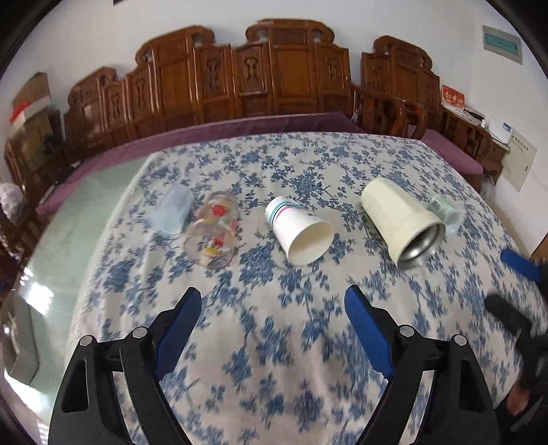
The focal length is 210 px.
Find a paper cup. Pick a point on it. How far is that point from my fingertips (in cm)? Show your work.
Where the fingertips would meet: pixel (273, 287), depth ~ 13.1 cm
Paper cup: pixel (297, 230), depth ~ 24.2 cm
Ahead = object depth - fingertip depth = 24.2 - 13.1 = 11.1 cm
Right of the fingertips ~ 2.8 cm
Down from the fingertips ~ -3.7 cm
Total distance = sqrt(ahead**2 + right**2 + down**2) = sqrt(11.1**2 + 2.8**2 + (-3.7)**2) = 12.0 cm
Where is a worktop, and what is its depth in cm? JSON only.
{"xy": [274, 342], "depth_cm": 21.3}
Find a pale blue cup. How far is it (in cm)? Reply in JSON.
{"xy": [172, 210], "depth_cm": 30.3}
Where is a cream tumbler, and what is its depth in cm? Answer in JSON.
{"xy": [401, 219], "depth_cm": 23.7}
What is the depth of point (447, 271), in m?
0.254
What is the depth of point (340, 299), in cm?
24.5
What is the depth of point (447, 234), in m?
0.301
